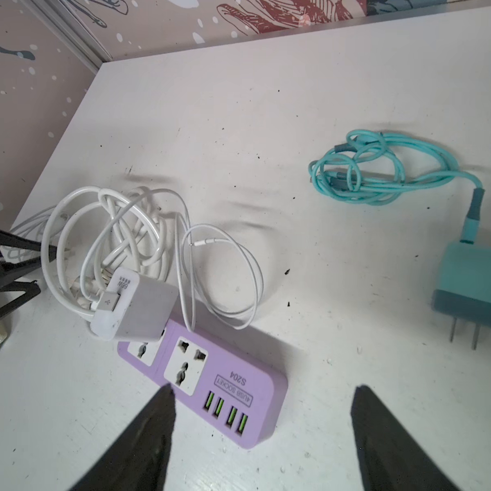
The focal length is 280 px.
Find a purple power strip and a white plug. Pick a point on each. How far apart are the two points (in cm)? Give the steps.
Purple power strip: pixel (237, 396), depth ≈ 20.3 cm
White plug: pixel (136, 302), depth ≈ 21.2 cm
Offset across the image ≈ 10.1 cm
Depth offset = 21.2 - 20.3 = 0.9 cm
Straight-line distance = √(offset across the image² + depth offset²) = √(10.1² + 0.9²) = 10.1 cm
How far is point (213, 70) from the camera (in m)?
0.405
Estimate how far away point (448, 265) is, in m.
0.183
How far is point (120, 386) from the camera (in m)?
0.284
